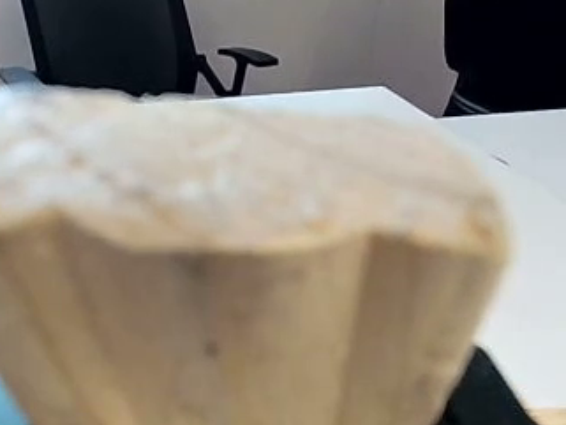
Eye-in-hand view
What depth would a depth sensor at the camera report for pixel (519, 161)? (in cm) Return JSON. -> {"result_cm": 58.5}
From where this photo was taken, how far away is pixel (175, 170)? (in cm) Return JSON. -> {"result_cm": 5.7}
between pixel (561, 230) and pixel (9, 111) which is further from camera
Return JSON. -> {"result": "pixel (561, 230)"}
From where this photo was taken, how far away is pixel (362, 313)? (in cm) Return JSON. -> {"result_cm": 5.4}
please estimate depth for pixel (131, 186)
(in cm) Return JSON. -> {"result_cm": 5.4}
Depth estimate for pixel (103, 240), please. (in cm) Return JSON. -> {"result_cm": 4.7}
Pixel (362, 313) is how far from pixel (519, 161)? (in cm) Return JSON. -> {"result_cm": 58.0}
